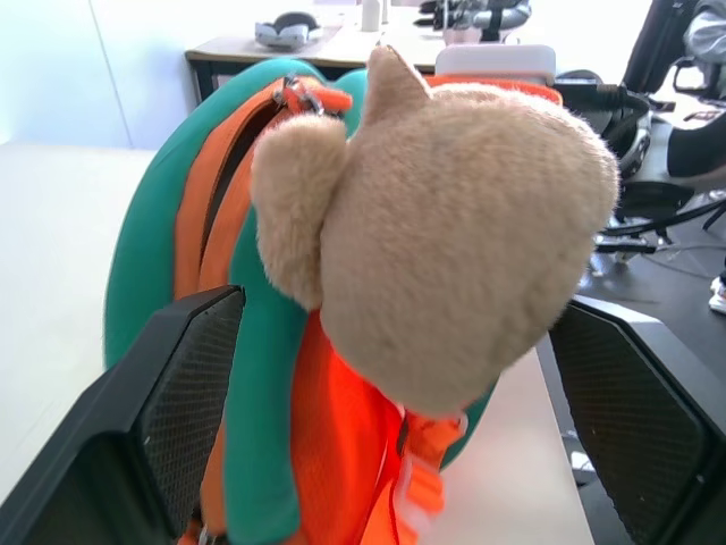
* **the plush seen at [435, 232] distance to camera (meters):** 0.079
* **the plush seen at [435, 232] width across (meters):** 0.065
